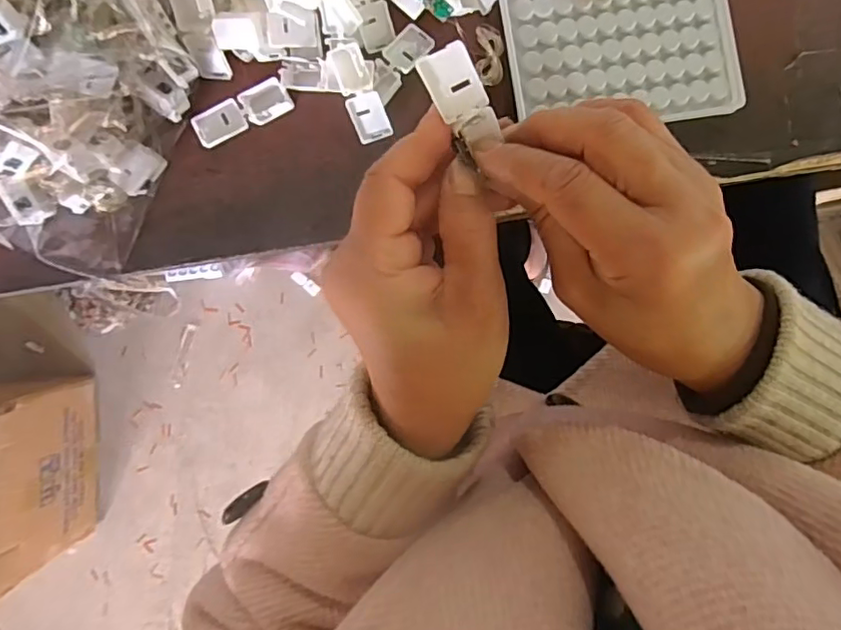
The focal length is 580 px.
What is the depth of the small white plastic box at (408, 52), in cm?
34.8
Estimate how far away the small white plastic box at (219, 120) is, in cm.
34.2
